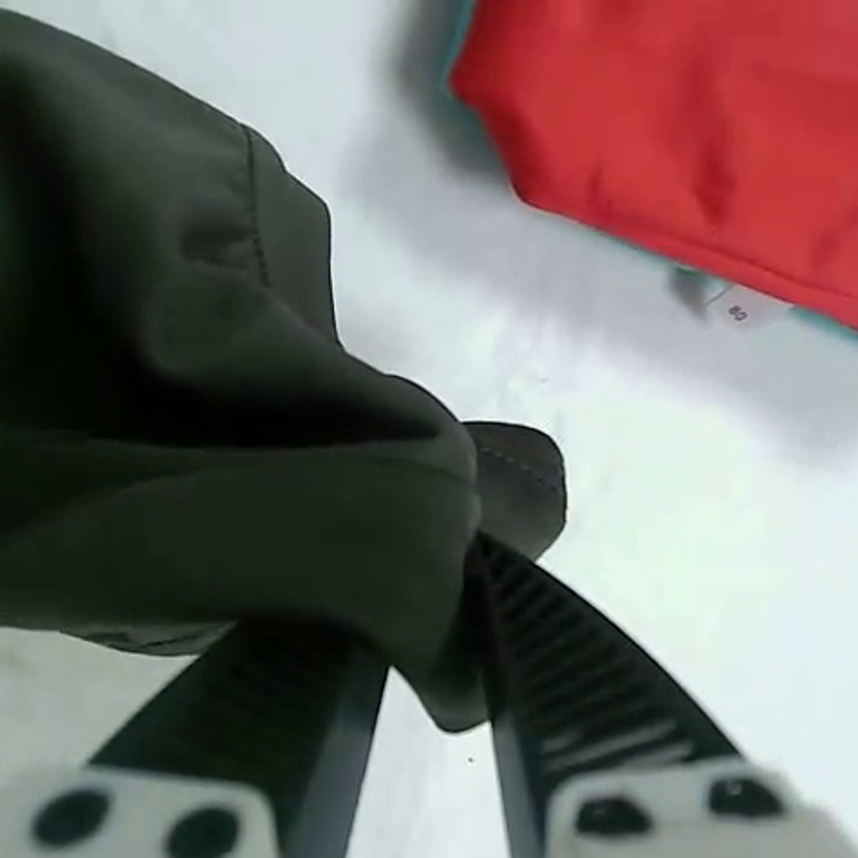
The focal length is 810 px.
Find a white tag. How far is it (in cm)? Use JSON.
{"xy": [739, 306], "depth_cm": 21.8}
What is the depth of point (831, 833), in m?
0.072
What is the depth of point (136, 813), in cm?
7.3
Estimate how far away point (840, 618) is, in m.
0.230
